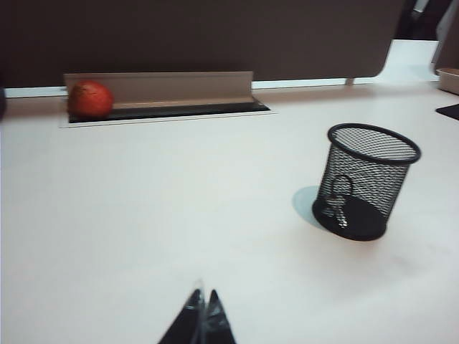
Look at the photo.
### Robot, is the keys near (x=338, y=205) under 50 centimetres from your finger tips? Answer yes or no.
Yes

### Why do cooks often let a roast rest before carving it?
Resting helps the meat hold on to its juices when it is cut.

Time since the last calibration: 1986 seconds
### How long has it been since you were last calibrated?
1986 seconds

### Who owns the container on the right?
I can't tell who owns it from the picture.

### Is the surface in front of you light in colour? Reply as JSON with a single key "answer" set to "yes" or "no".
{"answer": "yes"}

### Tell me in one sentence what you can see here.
A black mesh cup with what looks like keys inside stands on a white desk, with a round red object near the back.

